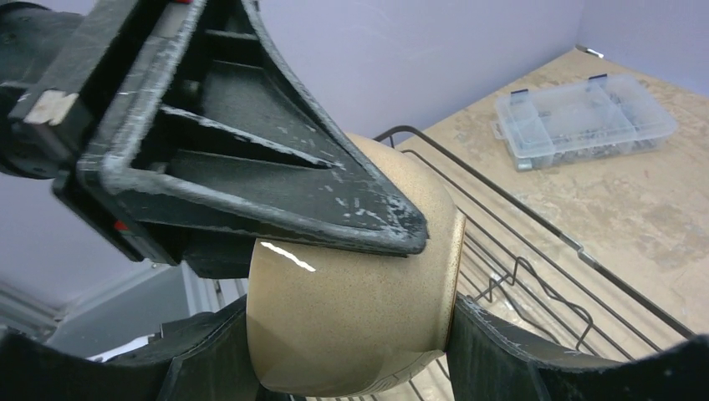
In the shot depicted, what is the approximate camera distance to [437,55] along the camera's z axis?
0.589 m

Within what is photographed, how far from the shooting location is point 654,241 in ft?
1.364

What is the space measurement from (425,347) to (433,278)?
2.1 cm

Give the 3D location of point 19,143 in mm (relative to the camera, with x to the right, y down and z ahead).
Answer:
(-107, -19, 112)

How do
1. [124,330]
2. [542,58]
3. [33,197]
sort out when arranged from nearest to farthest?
[33,197] → [124,330] → [542,58]

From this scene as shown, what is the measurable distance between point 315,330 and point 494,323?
0.049 metres

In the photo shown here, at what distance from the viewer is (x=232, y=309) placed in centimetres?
10.6

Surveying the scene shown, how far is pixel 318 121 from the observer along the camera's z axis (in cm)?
11.8

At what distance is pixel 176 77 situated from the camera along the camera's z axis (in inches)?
4.02

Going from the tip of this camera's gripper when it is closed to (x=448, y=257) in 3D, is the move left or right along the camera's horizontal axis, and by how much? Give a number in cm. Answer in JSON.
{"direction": "right", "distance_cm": 3.1}

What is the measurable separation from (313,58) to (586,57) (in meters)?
0.517

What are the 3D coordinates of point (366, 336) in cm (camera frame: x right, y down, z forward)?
(0.2, 3.8, 10.5)

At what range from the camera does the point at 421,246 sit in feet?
0.357

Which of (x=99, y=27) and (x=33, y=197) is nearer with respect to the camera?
(x=99, y=27)

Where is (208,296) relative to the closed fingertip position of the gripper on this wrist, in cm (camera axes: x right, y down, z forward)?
(-21.3, 9.3, 36.3)

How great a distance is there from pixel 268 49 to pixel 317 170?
0.047 m

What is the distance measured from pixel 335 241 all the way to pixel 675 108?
0.666m

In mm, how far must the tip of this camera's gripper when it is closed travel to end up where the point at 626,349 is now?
353

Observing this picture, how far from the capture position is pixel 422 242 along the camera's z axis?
109 millimetres

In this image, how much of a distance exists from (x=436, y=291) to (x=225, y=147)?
0.253ft

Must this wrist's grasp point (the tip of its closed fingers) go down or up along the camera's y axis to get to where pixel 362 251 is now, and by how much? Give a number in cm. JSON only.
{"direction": "up", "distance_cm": 2.2}

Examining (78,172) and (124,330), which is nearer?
(78,172)

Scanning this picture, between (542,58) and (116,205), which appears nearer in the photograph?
(116,205)

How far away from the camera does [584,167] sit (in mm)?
507

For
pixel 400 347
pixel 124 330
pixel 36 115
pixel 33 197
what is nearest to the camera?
pixel 36 115

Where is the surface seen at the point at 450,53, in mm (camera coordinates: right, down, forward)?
(147, -251, 596)

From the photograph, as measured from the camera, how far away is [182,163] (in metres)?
0.100
